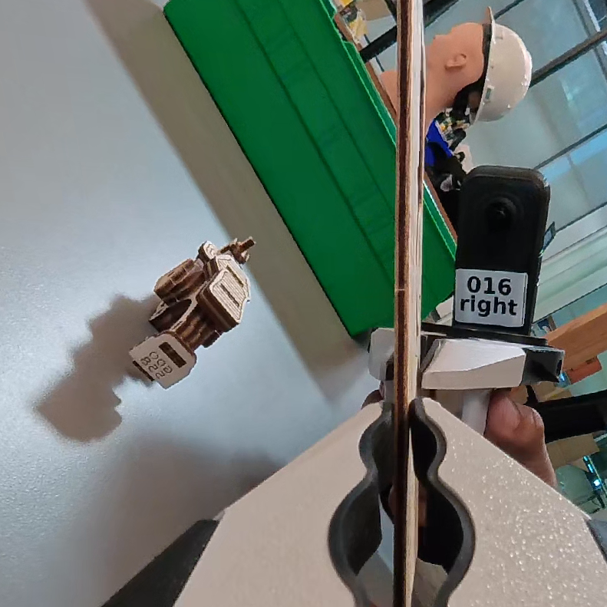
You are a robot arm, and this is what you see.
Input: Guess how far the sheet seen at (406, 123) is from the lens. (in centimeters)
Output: 14.9 cm
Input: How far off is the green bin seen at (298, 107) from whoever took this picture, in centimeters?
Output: 50.1 cm
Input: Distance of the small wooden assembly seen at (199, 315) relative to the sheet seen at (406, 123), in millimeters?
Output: 104 mm
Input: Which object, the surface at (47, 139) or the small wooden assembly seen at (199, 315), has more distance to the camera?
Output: The surface at (47, 139)
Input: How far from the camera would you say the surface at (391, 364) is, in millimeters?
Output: 208 mm
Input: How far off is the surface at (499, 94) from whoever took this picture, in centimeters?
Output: 174.6 cm
